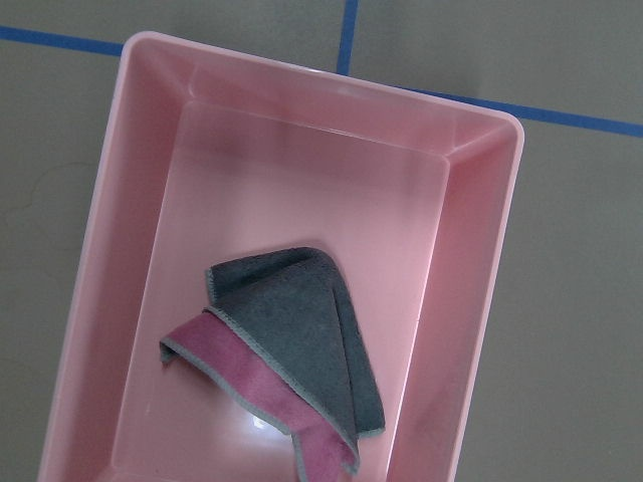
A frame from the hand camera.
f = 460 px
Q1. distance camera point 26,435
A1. 14.8 inches.

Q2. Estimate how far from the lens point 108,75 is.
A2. 14.7 inches.

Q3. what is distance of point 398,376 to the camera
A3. 15.3 inches.

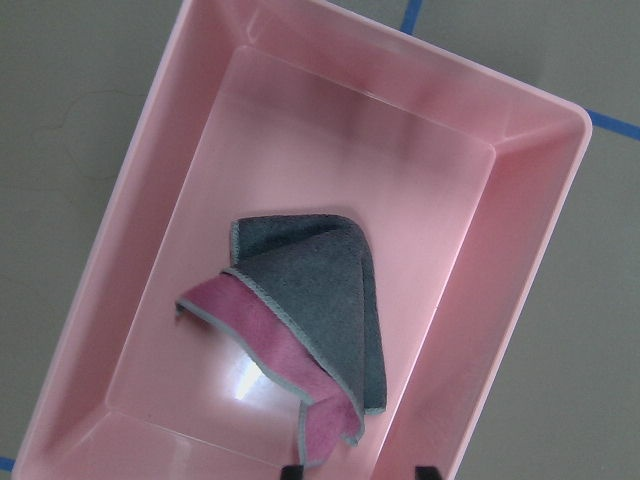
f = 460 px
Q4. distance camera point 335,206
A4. 14.5 inches.

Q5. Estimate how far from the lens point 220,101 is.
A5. 14.1 inches.

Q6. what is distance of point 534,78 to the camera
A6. 14.7 inches.

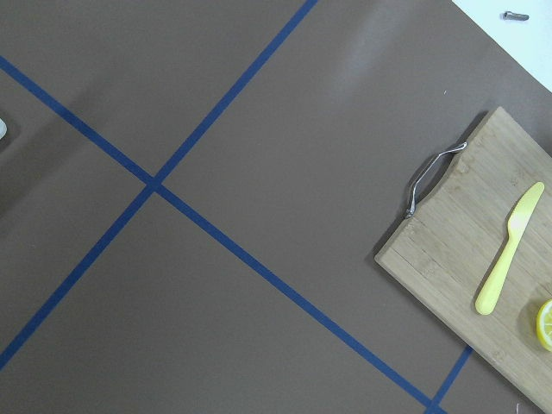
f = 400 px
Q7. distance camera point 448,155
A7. 18.8 inches.

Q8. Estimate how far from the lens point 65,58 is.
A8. 16.1 inches.

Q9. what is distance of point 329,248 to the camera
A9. 17.6 inches.

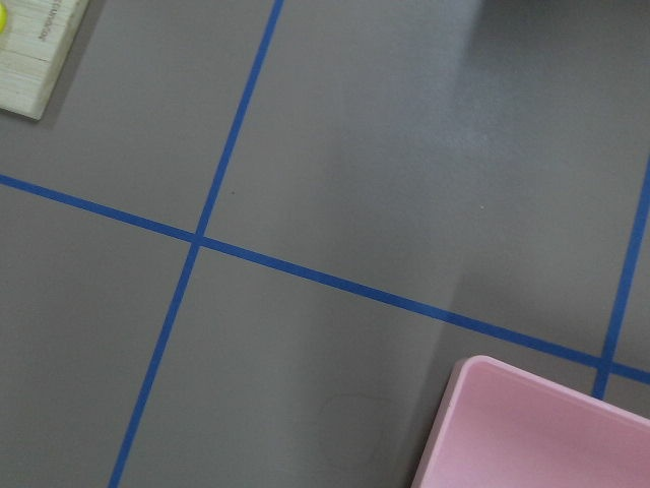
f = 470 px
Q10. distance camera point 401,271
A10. 18.0 inches.

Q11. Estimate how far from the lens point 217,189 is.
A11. 19.6 inches.

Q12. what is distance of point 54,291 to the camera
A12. 20.1 inches.

